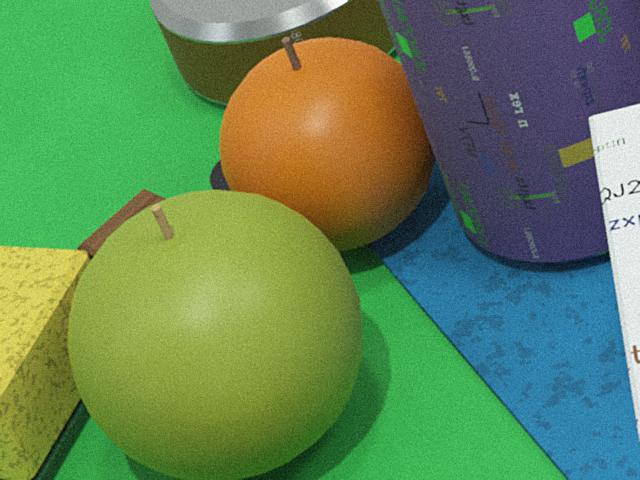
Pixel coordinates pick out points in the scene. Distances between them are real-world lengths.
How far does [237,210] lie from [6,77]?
23.1 centimetres

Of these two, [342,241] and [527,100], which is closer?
[527,100]

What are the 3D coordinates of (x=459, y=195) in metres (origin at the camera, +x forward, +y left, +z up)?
(0.639, -0.038, 0.012)

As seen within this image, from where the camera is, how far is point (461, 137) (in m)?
0.615

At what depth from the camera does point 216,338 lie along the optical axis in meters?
0.574

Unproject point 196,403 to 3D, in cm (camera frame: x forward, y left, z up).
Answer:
(57.7, 3.1, -4.1)

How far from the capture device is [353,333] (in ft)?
1.965

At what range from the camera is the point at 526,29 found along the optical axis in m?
0.583

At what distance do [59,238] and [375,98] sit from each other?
0.134 metres

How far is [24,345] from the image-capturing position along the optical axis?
632 mm

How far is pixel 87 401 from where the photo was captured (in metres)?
0.600

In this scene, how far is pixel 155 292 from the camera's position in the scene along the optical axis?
580 mm

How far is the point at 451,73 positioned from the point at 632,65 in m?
0.048

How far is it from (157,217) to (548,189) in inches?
4.19

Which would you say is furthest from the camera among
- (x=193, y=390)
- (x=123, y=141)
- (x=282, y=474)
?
(x=123, y=141)

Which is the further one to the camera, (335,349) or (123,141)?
(123,141)

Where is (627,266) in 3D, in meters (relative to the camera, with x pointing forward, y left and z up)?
(0.343, -0.045, -0.004)

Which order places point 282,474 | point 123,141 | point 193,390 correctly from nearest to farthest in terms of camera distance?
1. point 193,390
2. point 282,474
3. point 123,141

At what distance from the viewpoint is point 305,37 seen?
719 millimetres

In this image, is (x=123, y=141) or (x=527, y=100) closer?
(x=527, y=100)

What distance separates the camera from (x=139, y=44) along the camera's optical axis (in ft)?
2.603

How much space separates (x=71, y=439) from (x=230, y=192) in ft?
0.306

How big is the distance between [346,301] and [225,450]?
49mm
